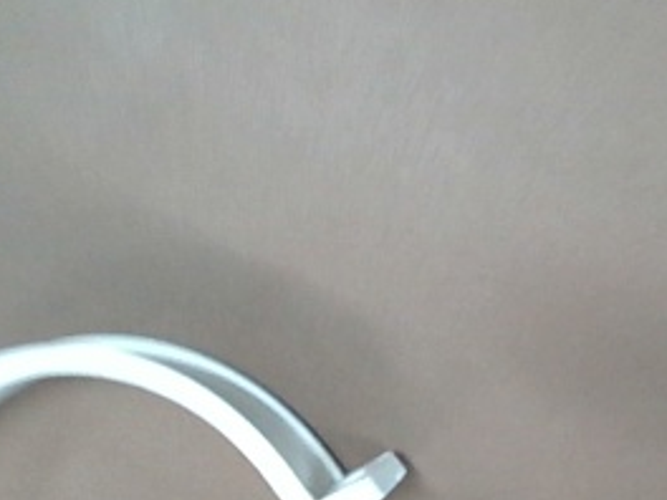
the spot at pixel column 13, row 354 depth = 284 mm
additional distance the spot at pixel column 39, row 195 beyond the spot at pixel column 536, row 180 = 40 mm
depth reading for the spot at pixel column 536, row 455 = 262 mm
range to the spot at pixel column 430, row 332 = 270 mm
